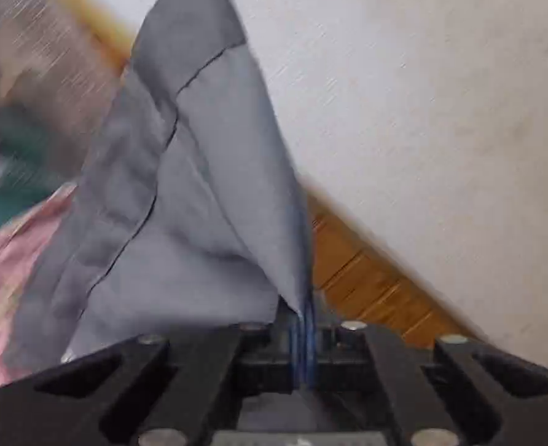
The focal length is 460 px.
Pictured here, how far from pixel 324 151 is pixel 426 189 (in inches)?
6.56

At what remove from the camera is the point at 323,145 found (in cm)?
64.6

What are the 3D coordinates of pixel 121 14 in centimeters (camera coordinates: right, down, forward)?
(-21.7, -28.8, 57.6)

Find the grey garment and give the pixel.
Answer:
(199, 176)

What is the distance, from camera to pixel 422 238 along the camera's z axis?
27.65 inches

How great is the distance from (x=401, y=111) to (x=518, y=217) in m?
0.274

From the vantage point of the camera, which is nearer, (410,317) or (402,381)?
(402,381)

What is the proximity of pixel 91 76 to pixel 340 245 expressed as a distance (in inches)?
16.96

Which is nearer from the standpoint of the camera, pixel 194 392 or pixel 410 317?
pixel 194 392

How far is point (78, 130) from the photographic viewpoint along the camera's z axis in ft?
1.696

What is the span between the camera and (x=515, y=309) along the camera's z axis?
75.7 cm

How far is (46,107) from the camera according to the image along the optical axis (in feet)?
1.722

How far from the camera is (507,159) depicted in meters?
0.640

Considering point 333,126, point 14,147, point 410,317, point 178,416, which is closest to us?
point 178,416

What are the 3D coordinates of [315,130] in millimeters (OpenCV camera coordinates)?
(58, -129, 637)

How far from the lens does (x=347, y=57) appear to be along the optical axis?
0.591 m

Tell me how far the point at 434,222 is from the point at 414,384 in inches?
25.71

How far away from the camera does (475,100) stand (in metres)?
0.604

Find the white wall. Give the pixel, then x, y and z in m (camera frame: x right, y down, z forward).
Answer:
(513, 29), at (0.339, -0.275, 0.552)
